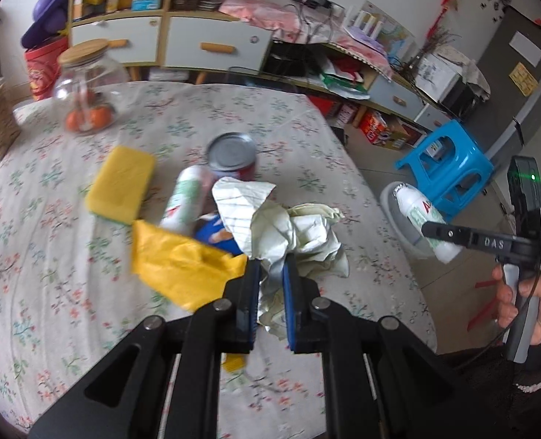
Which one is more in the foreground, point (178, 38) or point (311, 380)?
point (311, 380)
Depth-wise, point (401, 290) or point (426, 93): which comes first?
point (401, 290)
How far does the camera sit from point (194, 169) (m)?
0.236 m
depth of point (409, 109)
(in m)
1.031 m
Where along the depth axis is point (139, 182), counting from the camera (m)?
0.209 m
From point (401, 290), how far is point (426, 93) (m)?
1.382 m
